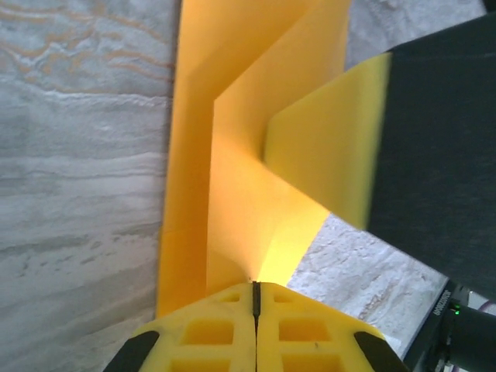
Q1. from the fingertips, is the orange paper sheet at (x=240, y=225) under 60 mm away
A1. Yes.

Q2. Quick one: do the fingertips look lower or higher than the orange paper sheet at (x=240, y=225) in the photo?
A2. Lower.

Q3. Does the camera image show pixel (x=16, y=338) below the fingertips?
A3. Yes.

